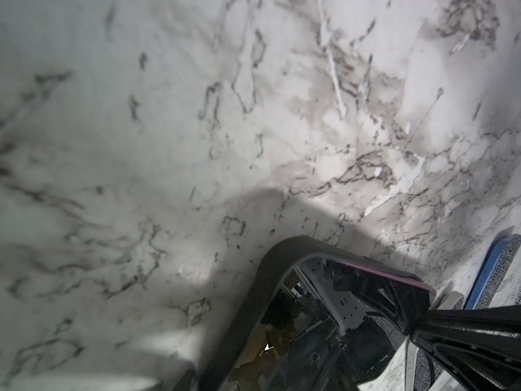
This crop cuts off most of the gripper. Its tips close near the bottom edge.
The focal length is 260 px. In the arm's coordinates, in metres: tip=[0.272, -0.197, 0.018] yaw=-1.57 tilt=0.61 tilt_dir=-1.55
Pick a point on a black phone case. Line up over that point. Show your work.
Black phone case: pixel (243, 314)
Going straight down, the gripper lands at: (253, 376)
Gap right in the image ≈ 0.000 m
Gap up in the image ≈ 0.021 m
Image right, in the arm's axes = (cos(yaw), sin(yaw)) = (cos(-1.57), sin(-1.57)) = (0.001, -1.000)
Image up, in the arm's axes = (-sin(yaw), cos(yaw)) = (1.000, 0.001)
Move = gap right × image right + gap up × image up = 0.000 × (0.001, -1.000) + 0.021 × (1.000, 0.001) = (0.021, 0.000) m
Goal = tip + move = (0.272, -0.197) + (0.021, 0.000) = (0.293, -0.197) m
Distance to move = √(0.021² + 0.000²) = 0.021 m
Lined up to begin with (within 0.02 m)? 0.021 ≥ 0.02, so no
